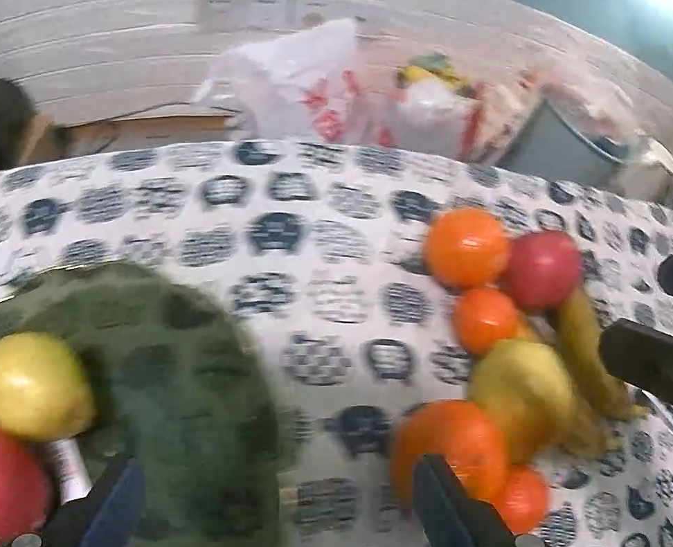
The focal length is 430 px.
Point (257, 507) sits 20 cm from the camera.
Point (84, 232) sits 28 cm from the camera.
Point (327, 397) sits 24 cm from the camera.
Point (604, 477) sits 27 cm from the camera.
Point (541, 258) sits 29 cm from the camera.
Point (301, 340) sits 25 cm from the camera.
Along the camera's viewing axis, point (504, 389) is 23 cm out.
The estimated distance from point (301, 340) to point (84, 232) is 19 cm.
